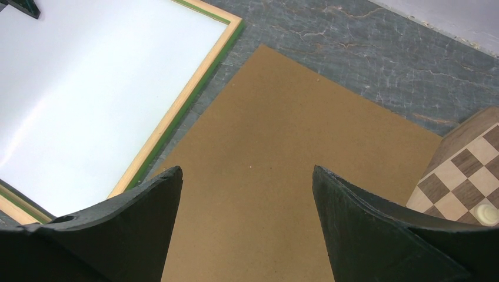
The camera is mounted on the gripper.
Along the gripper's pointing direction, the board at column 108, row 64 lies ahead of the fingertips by 0.296 m.
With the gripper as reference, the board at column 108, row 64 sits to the left.
